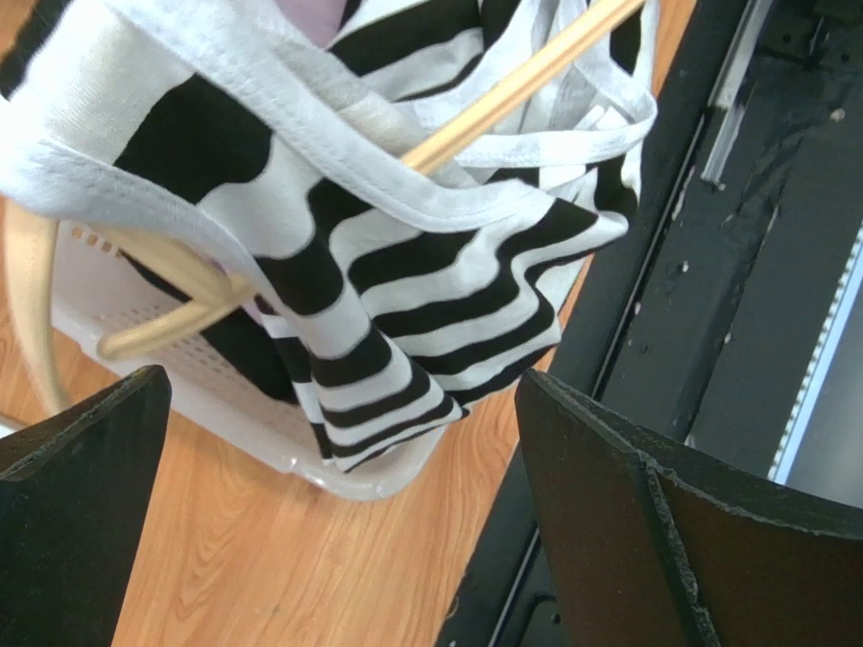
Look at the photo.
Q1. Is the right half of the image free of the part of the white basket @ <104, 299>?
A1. yes

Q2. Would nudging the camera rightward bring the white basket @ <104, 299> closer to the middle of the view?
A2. no

